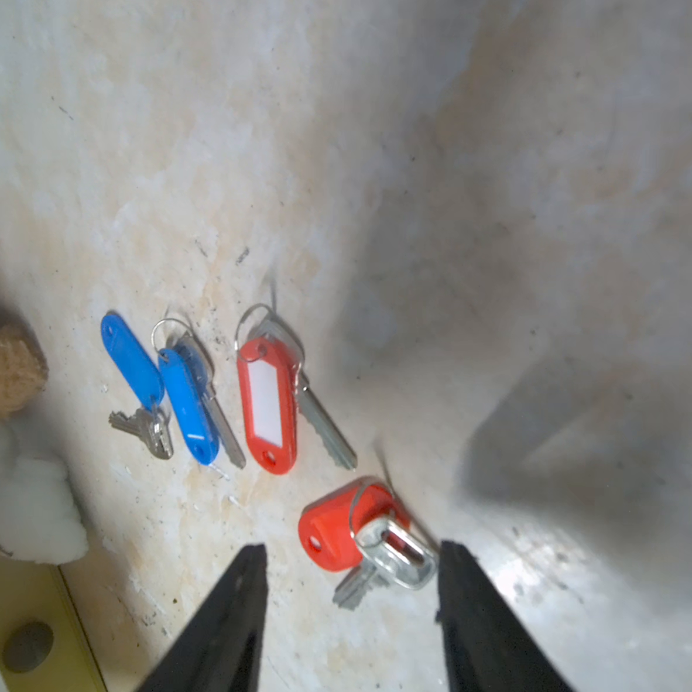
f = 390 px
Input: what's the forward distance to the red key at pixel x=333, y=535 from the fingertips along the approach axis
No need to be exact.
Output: 3 cm
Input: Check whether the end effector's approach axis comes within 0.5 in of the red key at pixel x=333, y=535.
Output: no
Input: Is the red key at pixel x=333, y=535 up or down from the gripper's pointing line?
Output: down
